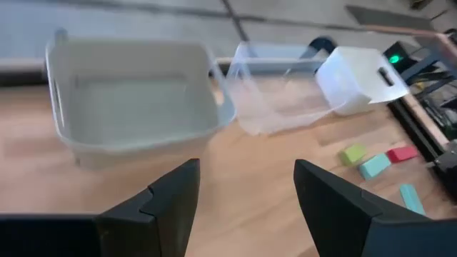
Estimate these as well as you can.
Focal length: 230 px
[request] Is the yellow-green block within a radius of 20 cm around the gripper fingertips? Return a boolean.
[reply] False
